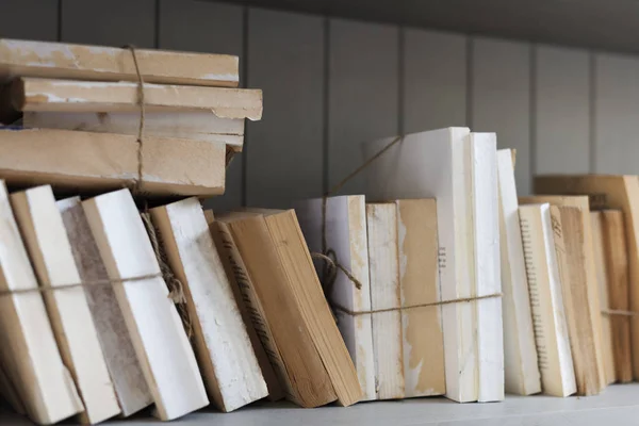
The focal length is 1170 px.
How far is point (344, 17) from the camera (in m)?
1.18
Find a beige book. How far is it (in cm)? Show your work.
Position in the image: (131, 95)
Edges: (10, 93), (261, 103)
Apparent size = √((261 − 10)² + (103 − 93)²) = 251 px
True size ≈ 18.5 cm
Distance = focal length × true size / apparent size = 1170 × 18.5 / 251 = 86.2 cm
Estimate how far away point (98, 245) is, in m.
0.86
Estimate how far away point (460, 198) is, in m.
0.94
